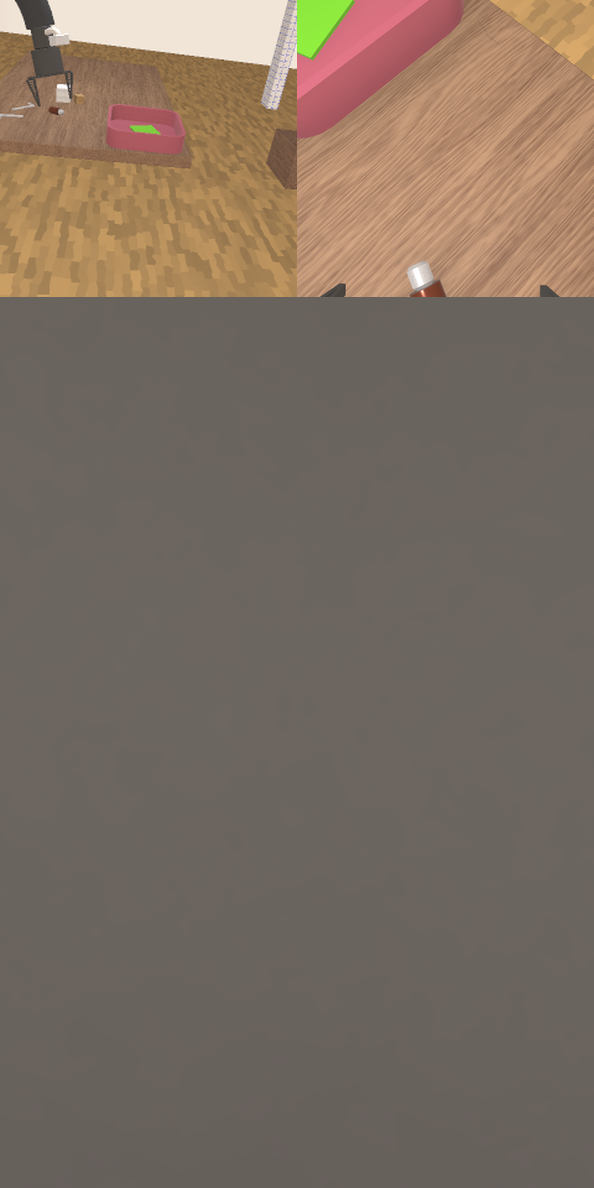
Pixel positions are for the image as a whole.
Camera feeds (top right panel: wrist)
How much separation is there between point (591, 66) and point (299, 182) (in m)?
0.966

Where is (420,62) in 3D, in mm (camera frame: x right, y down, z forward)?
(-20, -69, 221)

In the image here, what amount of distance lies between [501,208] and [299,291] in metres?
0.139

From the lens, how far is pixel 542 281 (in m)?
0.166

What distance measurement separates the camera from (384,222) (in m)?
0.187

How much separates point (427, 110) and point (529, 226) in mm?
110

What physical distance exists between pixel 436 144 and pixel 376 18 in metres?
0.123

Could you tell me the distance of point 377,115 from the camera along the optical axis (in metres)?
0.211

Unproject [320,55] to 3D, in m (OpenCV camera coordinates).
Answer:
(-0.101, -0.076, 0.229)

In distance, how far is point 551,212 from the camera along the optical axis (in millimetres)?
177

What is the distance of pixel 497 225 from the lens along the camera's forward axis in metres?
0.179

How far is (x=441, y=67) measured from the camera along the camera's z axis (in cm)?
21.8

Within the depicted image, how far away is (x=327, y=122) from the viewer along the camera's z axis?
20.4cm

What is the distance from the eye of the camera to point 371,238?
0.607 ft

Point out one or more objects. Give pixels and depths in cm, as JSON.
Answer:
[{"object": "tile", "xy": [301, 24], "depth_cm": 23.6}]
